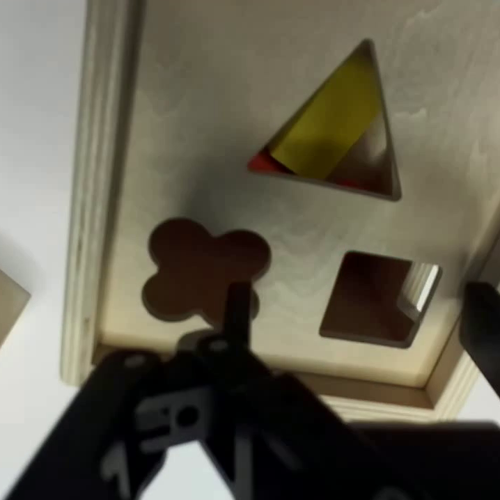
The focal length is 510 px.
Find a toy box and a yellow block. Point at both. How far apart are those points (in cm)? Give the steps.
Toy box: pixel (292, 230), depth ≈ 15.8 cm
Yellow block: pixel (331, 121), depth ≈ 15.0 cm
Offset across the image ≈ 3.4 cm
Depth offset = 15.8 - 15.0 = 0.8 cm
Straight-line distance = √(offset across the image² + depth offset²) = √(3.4² + 0.8²) = 3.5 cm
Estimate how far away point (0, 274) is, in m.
0.297
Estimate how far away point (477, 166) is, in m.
0.150
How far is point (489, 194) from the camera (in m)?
0.155
